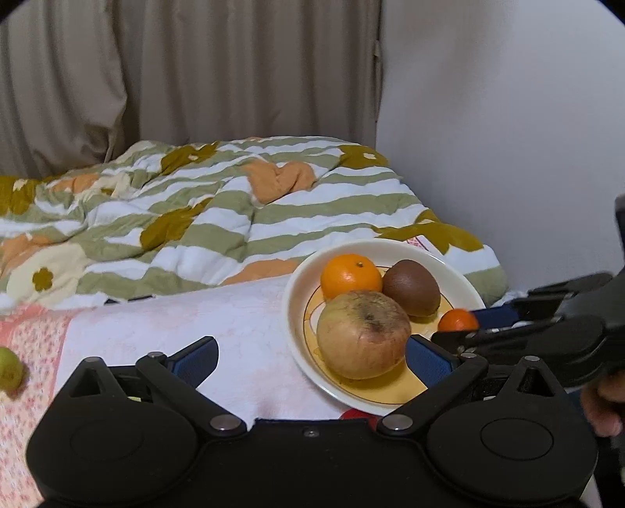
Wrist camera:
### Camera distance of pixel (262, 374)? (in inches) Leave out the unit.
9.4

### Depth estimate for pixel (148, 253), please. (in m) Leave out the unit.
0.612

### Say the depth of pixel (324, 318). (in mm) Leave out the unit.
213

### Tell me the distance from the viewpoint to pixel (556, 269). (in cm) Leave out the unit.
52.4

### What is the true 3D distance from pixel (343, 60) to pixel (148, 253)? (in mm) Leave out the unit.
1142

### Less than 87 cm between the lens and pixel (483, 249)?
yes

